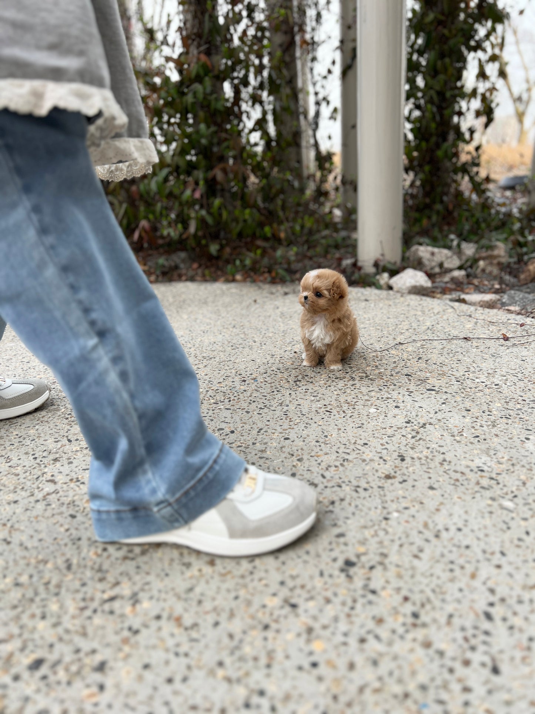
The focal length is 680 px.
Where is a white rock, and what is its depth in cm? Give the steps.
Pixel: (431, 259)
Edge pixels: (405, 255), (460, 262)
Size in pixels = √((460 − 405)² + (262 − 255)²) = 55 px
Physical size ≈ 17.1 cm
Distance from the camera = focal length × physical size ÷ size in pixels = 680 × 17.1 ÷ 55 = 211.4 cm
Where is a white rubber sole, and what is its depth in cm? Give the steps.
Pixel: (226, 543)
Edge pixels: (119, 542), (310, 528)
Size in pixels = √((310 − 119)² + (542 − 528)²) = 192 px
Physical size ≈ 22.7 cm
Distance from the camera = focal length × physical size ÷ size in pixels = 680 × 22.7 ÷ 192 = 80.4 cm
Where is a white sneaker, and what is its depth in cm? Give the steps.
Pixel: (247, 518)
Edge pixels: (120, 542), (314, 498)
Size in pixels = √((314 − 120)² + (542 − 498)²) = 199 px
Physical size ≈ 23.7 cm
Distance from the camera = focal length × physical size ÷ size in pixels = 680 × 23.7 ÷ 199 = 81.0 cm
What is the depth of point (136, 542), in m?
0.821
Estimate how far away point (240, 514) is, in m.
0.801
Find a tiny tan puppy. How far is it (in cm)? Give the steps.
Pixel: (327, 319)
Edge pixels: (321, 269), (331, 368)
Size in pixels = √((331 − 321)² + (368 − 269)²) = 100 px
Physical size ≈ 18.4 cm
Distance from the camera = focal length × physical size ÷ size in pixels = 680 × 18.4 ÷ 100 = 125.1 cm
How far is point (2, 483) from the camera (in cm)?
98.5
